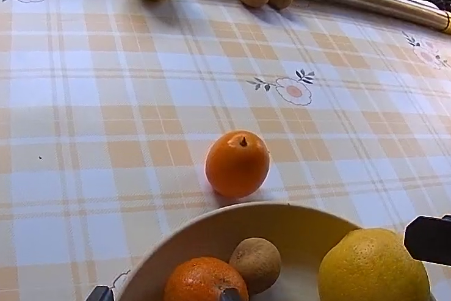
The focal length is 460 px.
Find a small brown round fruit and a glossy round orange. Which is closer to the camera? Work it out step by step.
Small brown round fruit: at (255, 257), depth ≈ 20.8 cm
Glossy round orange: at (194, 288), depth ≈ 18.1 cm
Compare the depths: 18.1 < 20.8
Closer: glossy round orange
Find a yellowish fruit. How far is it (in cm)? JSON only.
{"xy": [370, 279], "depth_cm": 19.2}
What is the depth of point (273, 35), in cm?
37.6
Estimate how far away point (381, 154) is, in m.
0.319
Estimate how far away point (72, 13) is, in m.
0.331
